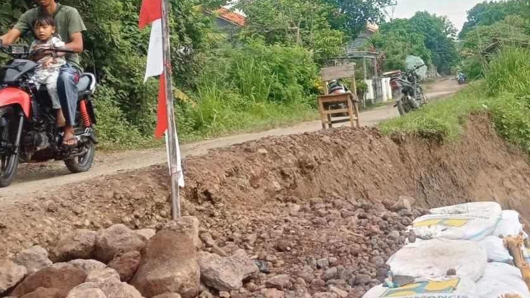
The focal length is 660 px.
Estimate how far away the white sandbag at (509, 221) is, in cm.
483.2
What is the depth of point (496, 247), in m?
4.230
